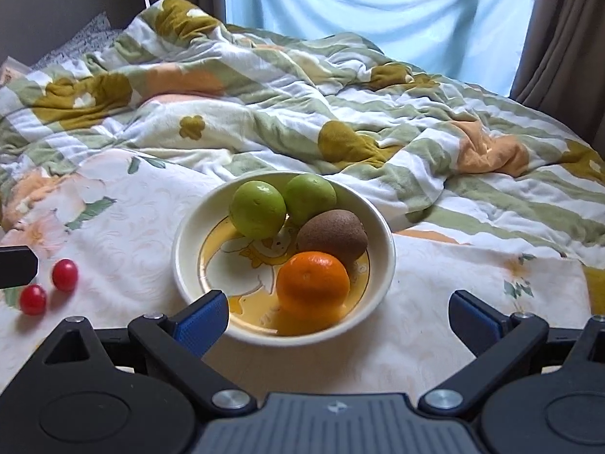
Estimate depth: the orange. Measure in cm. 26.2 cm
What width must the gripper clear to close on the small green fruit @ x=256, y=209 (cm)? 5.2 cm
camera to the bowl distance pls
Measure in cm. 32.1 cm
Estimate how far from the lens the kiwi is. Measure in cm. 30.8 cm
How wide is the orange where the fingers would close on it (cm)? 5.7 cm
